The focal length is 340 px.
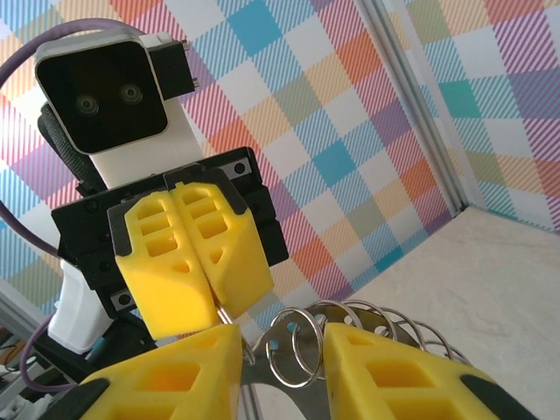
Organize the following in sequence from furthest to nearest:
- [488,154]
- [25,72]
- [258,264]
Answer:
[488,154] → [25,72] → [258,264]

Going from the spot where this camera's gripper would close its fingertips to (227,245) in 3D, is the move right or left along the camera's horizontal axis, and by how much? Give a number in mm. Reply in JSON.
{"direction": "left", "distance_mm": 17}

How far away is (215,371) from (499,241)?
0.848 meters

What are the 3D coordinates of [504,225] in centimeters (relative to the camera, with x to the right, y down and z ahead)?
(52.2, 3.2, 77.8)

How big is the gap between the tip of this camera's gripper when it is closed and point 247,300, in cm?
2.5

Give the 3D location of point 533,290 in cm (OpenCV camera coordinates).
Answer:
(46.5, 14.4, 61.5)

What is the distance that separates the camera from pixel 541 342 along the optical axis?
1.775 ft

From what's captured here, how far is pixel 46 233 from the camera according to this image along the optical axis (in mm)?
717

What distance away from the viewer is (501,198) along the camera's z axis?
795 mm

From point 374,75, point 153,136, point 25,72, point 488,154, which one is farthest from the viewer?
point 374,75

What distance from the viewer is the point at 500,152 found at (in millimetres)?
709

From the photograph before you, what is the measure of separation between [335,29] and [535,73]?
15.59 inches

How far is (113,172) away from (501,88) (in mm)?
689

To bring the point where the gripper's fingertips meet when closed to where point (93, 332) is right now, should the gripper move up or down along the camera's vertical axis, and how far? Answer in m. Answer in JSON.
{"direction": "down", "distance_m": 0.098}

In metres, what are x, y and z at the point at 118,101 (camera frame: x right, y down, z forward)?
(-0.065, -0.045, 0.141)

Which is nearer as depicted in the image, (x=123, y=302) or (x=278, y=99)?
(x=123, y=302)

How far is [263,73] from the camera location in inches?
29.18

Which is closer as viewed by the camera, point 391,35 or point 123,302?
point 123,302

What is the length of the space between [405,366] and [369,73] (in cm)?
83.0

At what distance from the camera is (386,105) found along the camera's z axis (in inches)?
32.58

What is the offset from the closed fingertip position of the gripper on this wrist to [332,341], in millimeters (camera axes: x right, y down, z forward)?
(12, -5, -13)

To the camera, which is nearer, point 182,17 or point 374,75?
point 182,17

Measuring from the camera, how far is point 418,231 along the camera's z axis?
0.953m

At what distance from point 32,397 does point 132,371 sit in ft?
5.203

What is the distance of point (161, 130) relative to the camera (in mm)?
156

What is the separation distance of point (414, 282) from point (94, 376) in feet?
2.684

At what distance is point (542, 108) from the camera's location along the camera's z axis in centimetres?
56.6
